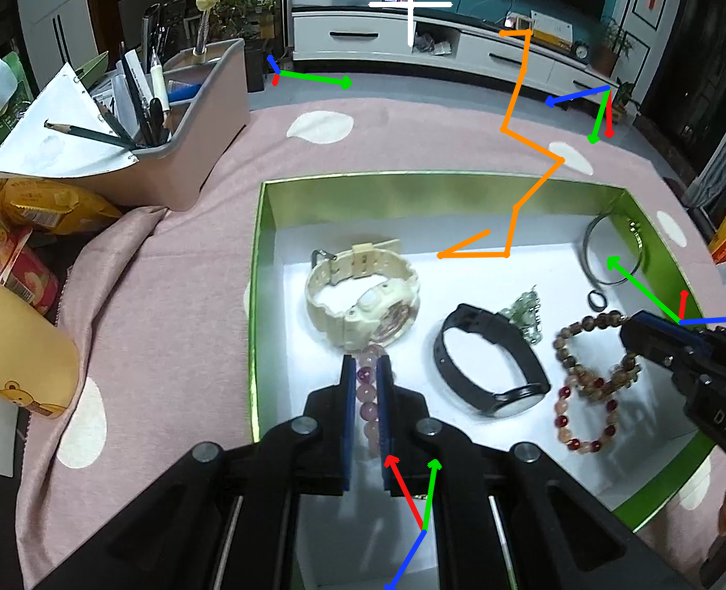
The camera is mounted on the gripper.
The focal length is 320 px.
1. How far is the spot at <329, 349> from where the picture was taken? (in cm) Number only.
18.2
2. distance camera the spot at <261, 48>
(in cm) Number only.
107.7
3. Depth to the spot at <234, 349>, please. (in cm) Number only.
17.9
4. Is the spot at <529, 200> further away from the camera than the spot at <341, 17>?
Nope.
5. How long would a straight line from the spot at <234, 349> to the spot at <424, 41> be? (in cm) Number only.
175.6
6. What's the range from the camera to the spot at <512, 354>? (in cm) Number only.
17.9
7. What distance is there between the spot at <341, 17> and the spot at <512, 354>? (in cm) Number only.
161.9
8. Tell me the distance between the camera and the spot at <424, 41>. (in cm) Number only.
124.3
